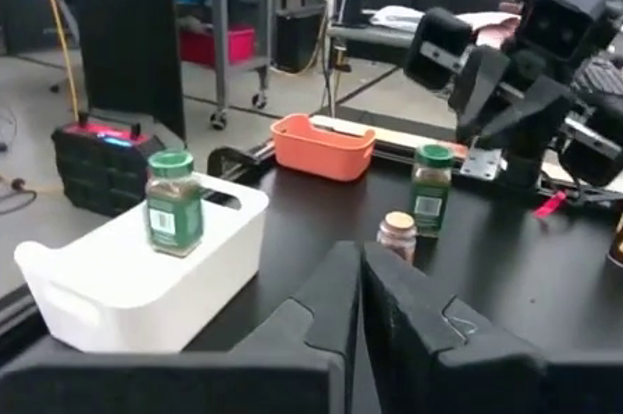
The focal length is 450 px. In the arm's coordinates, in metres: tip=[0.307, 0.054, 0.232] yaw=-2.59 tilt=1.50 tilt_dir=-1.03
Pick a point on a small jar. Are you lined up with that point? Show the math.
Small jar: at (395, 235)
Where the gripper would land, going straight down: below the image
Gap right in the image ≈ 0.084 m
Gap up in the image ≈ 0.310 m
Image right, in the arm's axes = (cos(yaw), sin(yaw)) = (cos(-2.59), sin(-2.59)) = (-0.852, -0.524)
Image up, in the arm's axes = (-sin(yaw), cos(yaw)) = (0.524, -0.852)
Move = gap right × image right + gap up × image up = 0.084 × (-0.852, -0.524) + 0.310 × (0.524, -0.852) = (0.091, -0.308) m
Target = tip + move = (0.307, 0.054) + (0.091, -0.308) = (0.398, -0.254) m
Distance to move = √(0.091² + (-0.308)²) = 0.321 m
Lined up (within 0.02 m)? 0.321 ≥ 0.02, so no
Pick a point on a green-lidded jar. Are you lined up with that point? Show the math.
Green-lidded jar: at (431, 186)
Where the gripper would land, going straight down: below the image
Gap right in the image ≈ 0.134 m
Gap up in the image ≈ 0.385 m
Image right, in the arm's axes = (cos(yaw), sin(yaw)) = (cos(-2.59), sin(-2.59)) = (-0.852, -0.524)
Image up, in the arm's axes = (-sin(yaw), cos(yaw)) = (0.524, -0.852)
Move = gap right × image right + gap up × image up = 0.134 × (-0.852, -0.524) + 0.385 × (0.524, -0.852) = (0.088, -0.398) m
Target = tip + move = (0.307, 0.054) + (0.088, -0.398) = (0.395, -0.344) m
Distance to move = √(0.088² + (-0.398)²) = 0.408 m
Lined up (within 0.02 m)? 0.408 ≥ 0.02, so no
